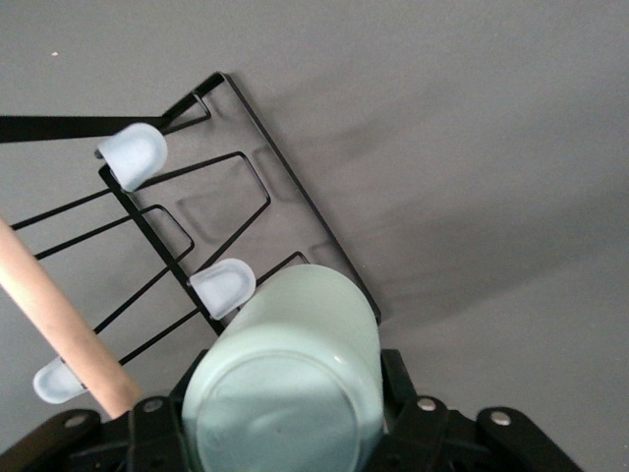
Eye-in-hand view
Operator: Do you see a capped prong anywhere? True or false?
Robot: true
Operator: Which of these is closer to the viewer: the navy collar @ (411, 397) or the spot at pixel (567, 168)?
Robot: I can't find the navy collar in this picture.
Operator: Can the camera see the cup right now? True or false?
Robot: true
